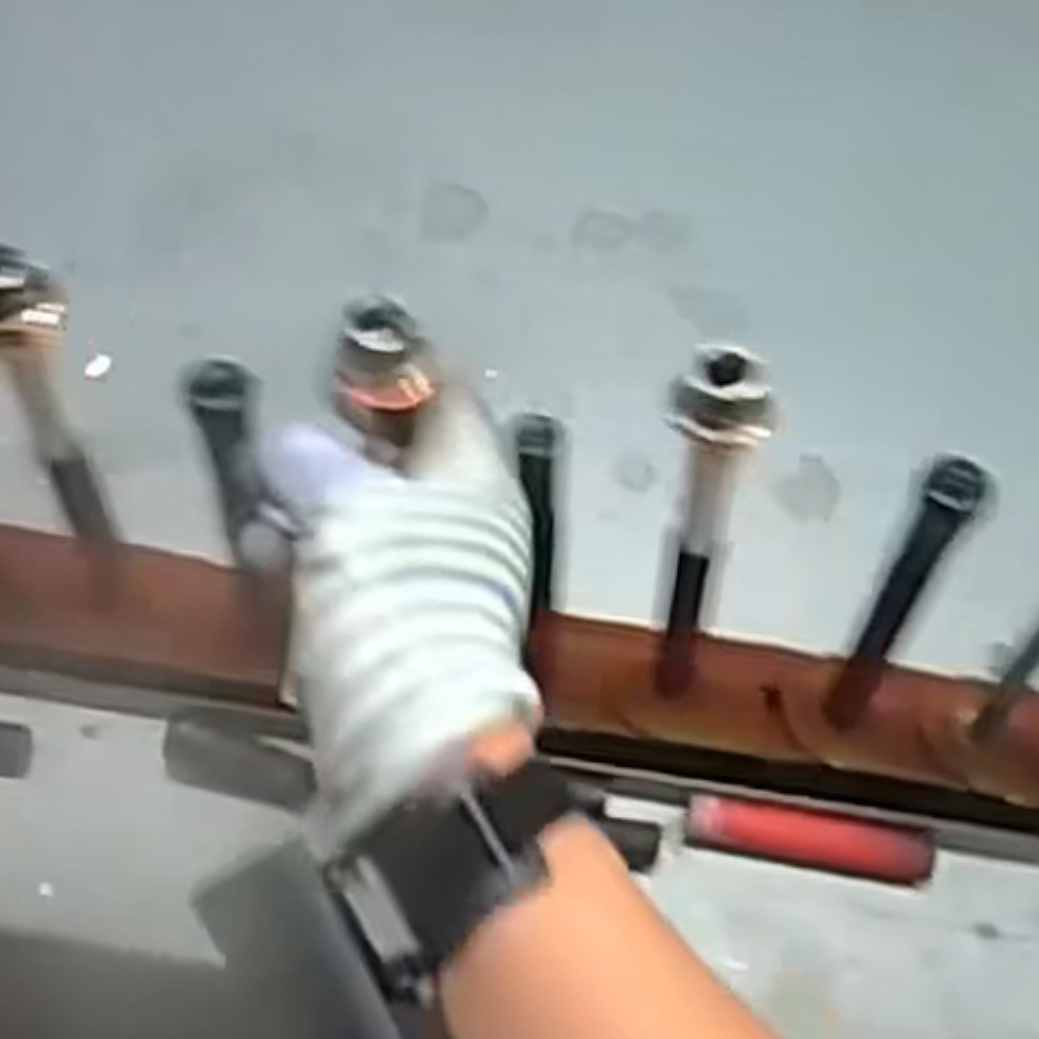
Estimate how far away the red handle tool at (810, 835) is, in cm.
59.2
